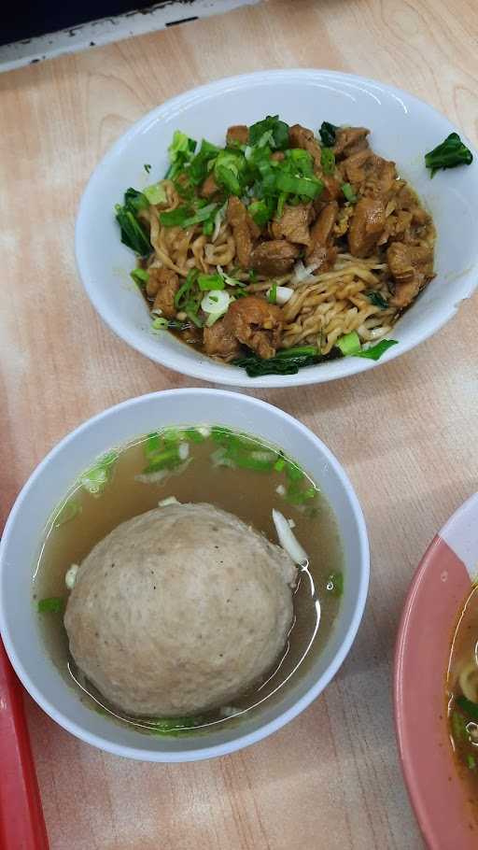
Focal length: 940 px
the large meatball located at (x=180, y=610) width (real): 7.6 cm
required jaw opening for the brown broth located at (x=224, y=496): 11.1 cm
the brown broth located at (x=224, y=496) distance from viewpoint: 35.6 cm
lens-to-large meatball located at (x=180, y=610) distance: 29.8 cm
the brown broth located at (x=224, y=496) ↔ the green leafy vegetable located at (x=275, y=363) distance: 5.7 cm
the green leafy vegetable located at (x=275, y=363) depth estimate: 37.3 cm
